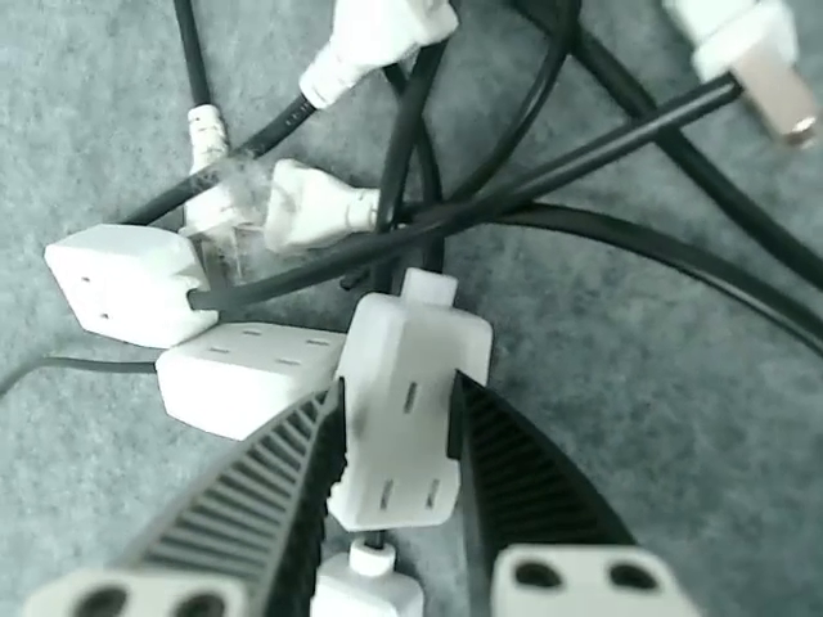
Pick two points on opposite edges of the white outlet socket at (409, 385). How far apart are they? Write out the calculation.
True size ≈ 5.5 cm
Edges: (373, 529), (437, 275)
Apparent size = √((437 − 373)² + (529 − 275)²) = 262 px
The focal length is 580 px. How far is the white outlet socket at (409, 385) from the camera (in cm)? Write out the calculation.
Depth = focal length × true size / apparent size = 580 × 5.5 / 262 = 12.2 cm
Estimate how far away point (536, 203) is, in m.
0.121
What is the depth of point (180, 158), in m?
0.179
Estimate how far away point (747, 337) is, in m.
0.112
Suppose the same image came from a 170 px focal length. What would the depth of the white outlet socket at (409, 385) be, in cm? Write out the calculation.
Depth = focal length × true size / apparent size = 170 × 5.5 / 262 = 3.6 cm
